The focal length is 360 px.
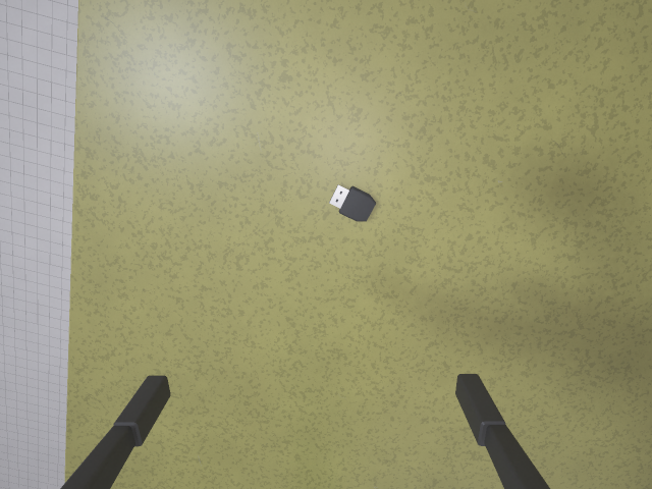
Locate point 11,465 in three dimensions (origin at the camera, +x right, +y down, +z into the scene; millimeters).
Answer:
(-1298, 911, 1489)

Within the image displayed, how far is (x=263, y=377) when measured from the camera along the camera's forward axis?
1.000ft

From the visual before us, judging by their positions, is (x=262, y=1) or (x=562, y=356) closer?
(x=262, y=1)

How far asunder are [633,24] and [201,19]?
26.2 cm

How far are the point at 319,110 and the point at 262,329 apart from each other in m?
0.172

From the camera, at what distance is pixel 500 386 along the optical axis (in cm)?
29.9

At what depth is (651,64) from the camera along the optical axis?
0.729 feet

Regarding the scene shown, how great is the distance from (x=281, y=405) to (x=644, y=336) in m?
0.296

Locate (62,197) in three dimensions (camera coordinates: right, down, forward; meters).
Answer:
(-0.822, -0.148, 1.125)

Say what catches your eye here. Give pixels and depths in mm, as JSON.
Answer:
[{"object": "plug", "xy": [352, 203], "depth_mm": 247}]

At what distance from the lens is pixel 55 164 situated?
1.094 metres

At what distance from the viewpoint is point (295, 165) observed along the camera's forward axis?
249mm

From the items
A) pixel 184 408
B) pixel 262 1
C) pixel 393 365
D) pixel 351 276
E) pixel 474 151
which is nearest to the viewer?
pixel 262 1

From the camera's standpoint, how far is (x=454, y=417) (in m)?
0.310

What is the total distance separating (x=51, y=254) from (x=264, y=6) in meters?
1.310

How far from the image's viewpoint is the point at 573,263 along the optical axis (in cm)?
26.4

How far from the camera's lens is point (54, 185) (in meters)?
1.114
